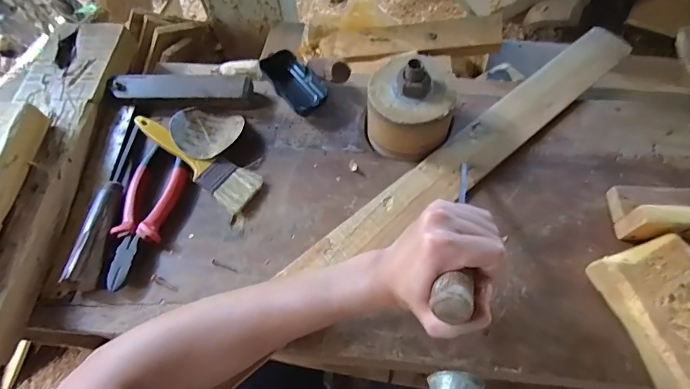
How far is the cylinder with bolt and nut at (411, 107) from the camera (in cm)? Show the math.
Edges: (411, 54), (411, 161)
Real size across the view ≈ 12.6 cm
Size in pixels = 161 - 54 = 107 px
Focal length ≈ 400 px
Depth = focal length × real size / size in pixels = 400 × 12.6 / 107 = 47.1 cm
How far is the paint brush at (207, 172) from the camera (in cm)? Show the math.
Edges: (137, 116), (243, 208)
Real size across the view ≈ 17.2 cm
Size in pixels = √((243 - 137)² + (208 - 116)²) = 140 px
Depth = focal length × real size / size in pixels = 400 × 17.2 / 140 = 49.1 cm
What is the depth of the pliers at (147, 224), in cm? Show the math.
Edges: (187, 170), (108, 290)
Real size across the view ≈ 16.6 cm
Size in pixels = √((187 - 108)² + (290 - 170)²) = 144 px
Depth = focal length × real size / size in pixels = 400 × 16.6 / 144 = 46.1 cm
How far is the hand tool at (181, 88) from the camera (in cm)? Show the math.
Edges: (109, 86), (252, 86)
Real size across the view ≈ 18.9 cm
Size in pixels = 252 - 109 = 143 px
Depth = focal length × real size / size in pixels = 400 × 18.9 / 143 = 52.9 cm
